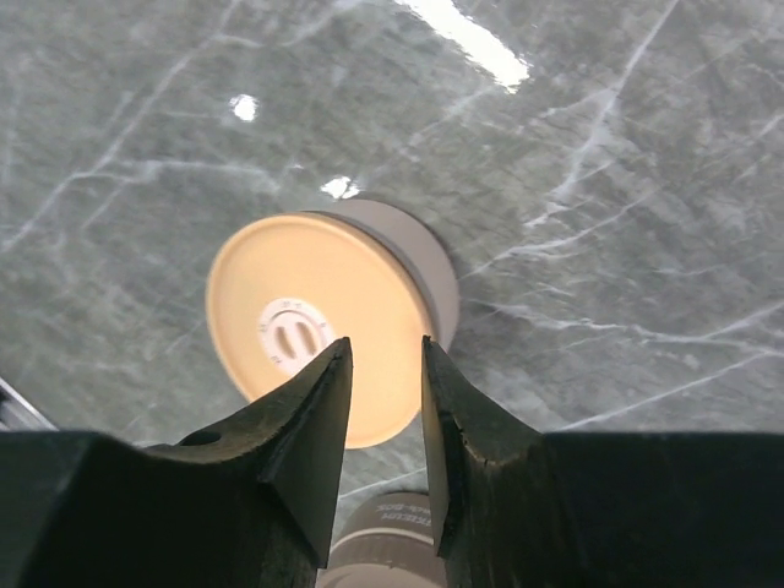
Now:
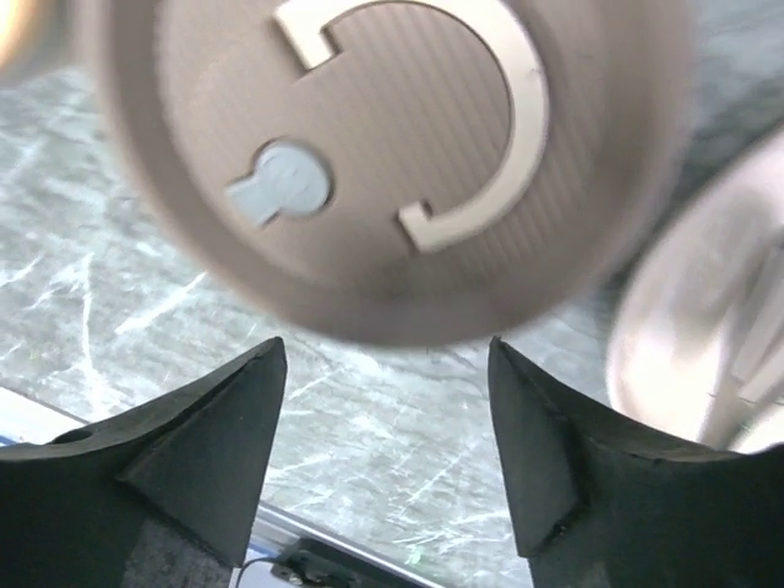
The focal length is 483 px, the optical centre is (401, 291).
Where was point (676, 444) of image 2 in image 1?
on the gripper
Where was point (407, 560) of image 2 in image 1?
out of view
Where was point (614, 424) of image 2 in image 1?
on the gripper
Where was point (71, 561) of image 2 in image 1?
on the gripper
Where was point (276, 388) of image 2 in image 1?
on the gripper
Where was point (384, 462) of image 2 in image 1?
out of view
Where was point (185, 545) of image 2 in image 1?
on the gripper
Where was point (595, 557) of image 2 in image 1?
on the gripper
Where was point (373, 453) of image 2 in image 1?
out of view
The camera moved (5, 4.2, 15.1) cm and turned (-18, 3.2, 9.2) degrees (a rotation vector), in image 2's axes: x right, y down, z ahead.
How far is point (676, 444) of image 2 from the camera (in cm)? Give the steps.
Same point in image 1: it moves with the camera, so can't triangulate
Estimated depth ≈ 7.2 cm
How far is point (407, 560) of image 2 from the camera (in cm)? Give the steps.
Same point in image 1: out of view, so can't triangulate
Estimated depth ≈ 34.9 cm
